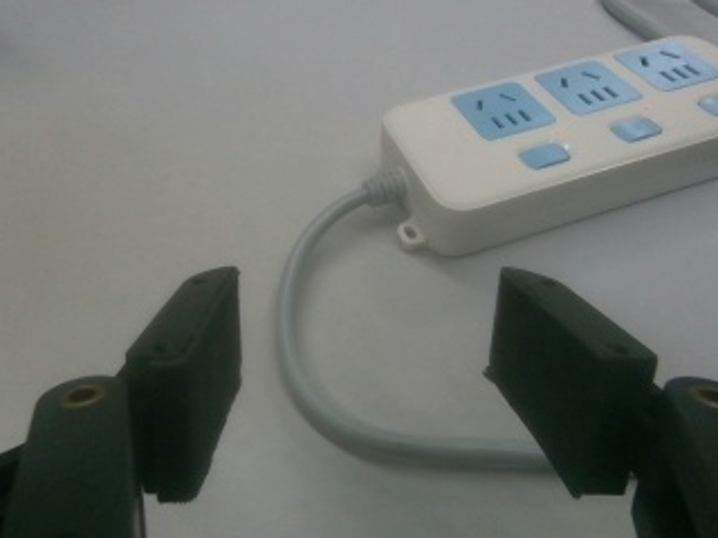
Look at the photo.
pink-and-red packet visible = N
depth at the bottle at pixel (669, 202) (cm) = Not in the image
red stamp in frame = N
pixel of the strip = (577, 135)
